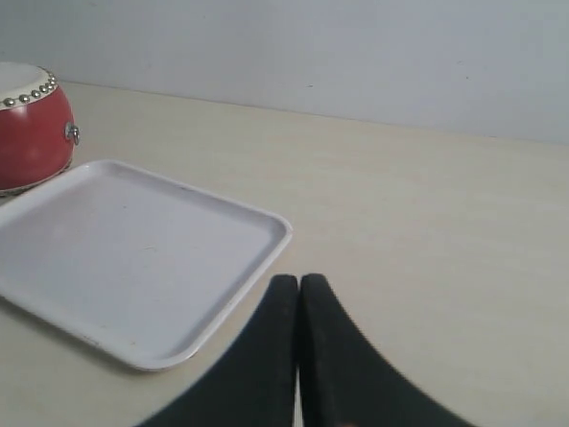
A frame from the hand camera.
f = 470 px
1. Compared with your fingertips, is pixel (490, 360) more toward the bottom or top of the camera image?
bottom
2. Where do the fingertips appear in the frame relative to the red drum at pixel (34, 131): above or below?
below
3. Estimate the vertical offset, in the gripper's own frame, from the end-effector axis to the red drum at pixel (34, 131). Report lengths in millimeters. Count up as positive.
-43
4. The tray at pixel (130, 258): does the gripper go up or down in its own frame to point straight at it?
down
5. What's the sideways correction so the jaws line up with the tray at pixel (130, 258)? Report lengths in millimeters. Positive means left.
140
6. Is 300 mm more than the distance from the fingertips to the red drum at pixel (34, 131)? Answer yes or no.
no
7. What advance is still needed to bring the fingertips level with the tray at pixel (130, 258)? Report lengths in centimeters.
25.5
